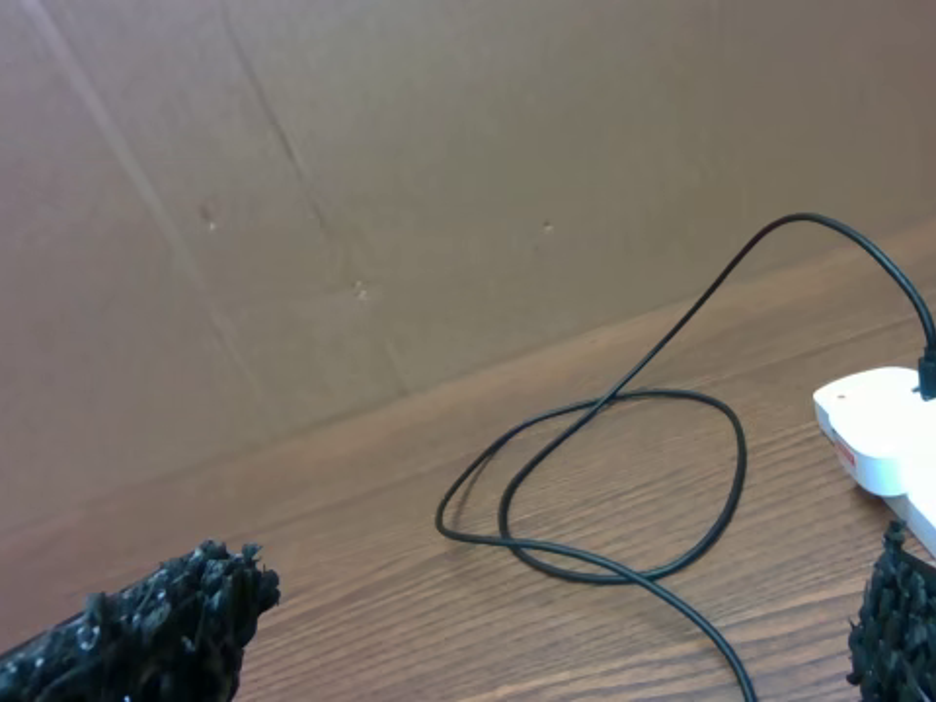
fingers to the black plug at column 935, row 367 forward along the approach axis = 0.19 metres.
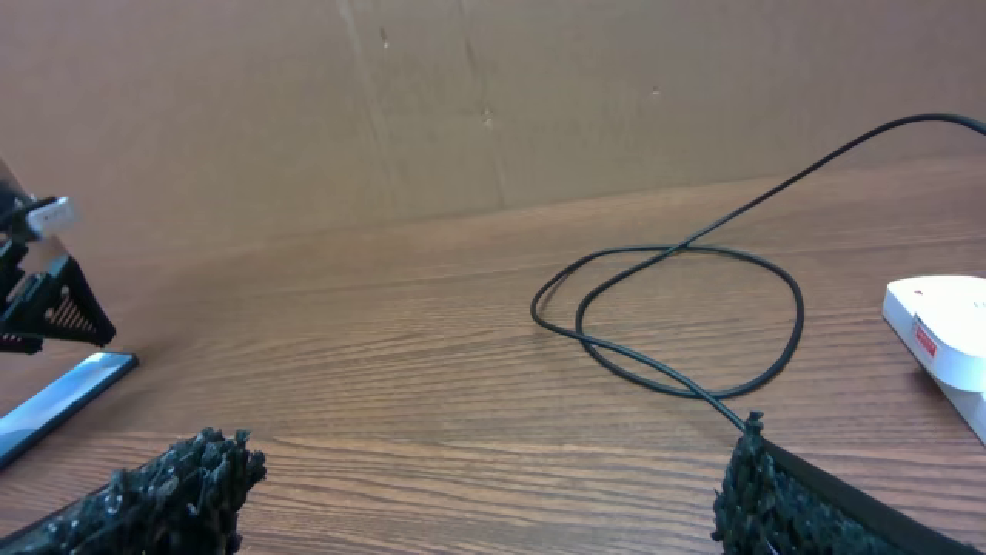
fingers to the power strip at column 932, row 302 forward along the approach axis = 0.20 metres.
